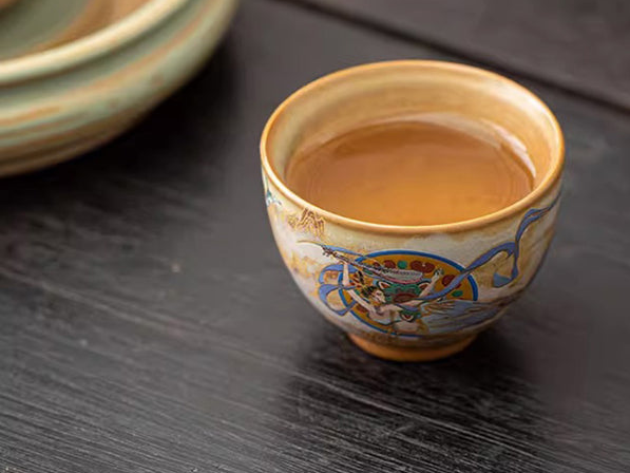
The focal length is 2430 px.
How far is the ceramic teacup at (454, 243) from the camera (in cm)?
57.9
